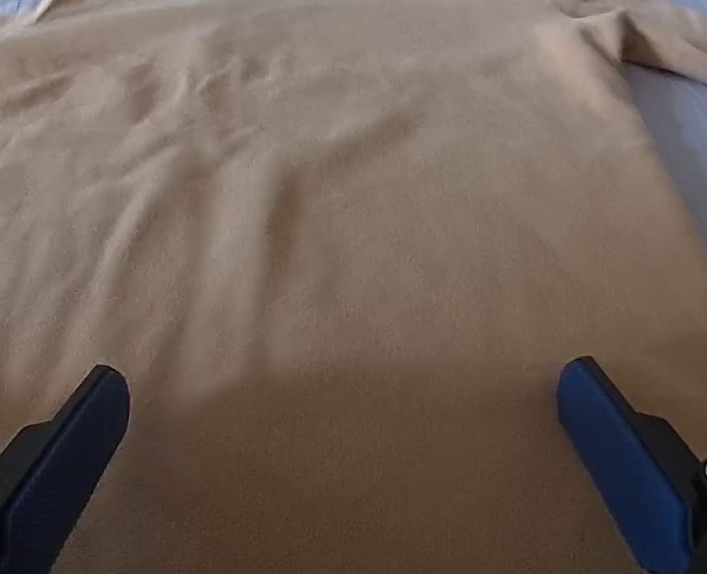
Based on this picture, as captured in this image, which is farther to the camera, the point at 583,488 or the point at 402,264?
the point at 402,264

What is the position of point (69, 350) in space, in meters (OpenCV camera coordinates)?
(-0.085, 0.021, 0.139)

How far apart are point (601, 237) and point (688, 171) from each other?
7.0 cm

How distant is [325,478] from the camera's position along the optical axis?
0.396 ft

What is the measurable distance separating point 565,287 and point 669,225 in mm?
56

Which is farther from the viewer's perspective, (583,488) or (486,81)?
(486,81)

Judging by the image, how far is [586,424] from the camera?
0.11 m

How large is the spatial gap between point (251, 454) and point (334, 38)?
0.21 m

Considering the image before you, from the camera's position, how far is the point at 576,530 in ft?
0.35

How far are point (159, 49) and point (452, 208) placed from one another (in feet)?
0.62

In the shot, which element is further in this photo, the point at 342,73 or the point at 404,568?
the point at 342,73

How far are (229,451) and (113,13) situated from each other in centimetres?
31.0

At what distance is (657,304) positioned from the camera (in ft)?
0.48

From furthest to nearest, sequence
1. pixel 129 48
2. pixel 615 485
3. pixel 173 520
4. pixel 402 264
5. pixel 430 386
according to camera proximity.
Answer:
pixel 129 48 → pixel 402 264 → pixel 430 386 → pixel 173 520 → pixel 615 485

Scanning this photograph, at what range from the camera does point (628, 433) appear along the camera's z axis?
85 millimetres

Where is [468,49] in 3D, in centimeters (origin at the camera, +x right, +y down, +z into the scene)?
(5.9, -11.9, 23.7)

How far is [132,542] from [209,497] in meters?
0.02

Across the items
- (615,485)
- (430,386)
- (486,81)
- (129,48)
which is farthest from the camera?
(129,48)

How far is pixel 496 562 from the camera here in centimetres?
10.6

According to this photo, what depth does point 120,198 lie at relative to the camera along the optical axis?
0.18 m

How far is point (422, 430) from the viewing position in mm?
127

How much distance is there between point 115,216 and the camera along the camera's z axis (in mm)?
171

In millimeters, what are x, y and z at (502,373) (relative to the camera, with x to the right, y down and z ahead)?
(40, 24, 136)
